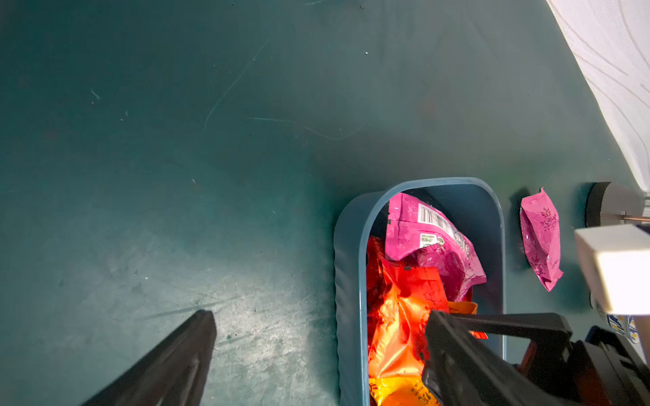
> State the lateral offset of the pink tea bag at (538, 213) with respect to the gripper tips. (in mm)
304 mm to the right.
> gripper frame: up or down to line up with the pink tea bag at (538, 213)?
Down.
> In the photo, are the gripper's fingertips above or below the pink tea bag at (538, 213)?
Below.
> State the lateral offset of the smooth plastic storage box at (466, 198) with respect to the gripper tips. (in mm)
138 mm to the right.
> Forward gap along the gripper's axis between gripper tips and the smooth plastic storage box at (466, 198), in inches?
5.2 in.
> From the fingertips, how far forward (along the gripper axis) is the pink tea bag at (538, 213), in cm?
21.3 cm.
